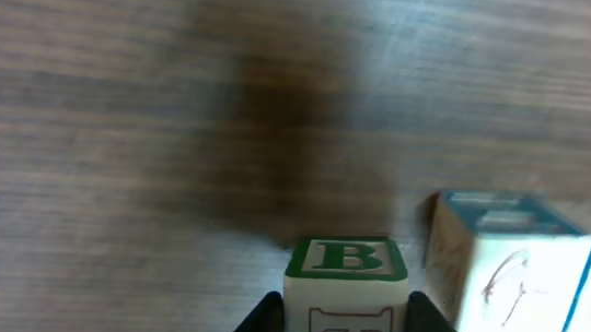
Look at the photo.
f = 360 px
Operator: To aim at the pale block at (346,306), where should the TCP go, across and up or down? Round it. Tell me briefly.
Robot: That's 0.00m to the right and 0.01m up.
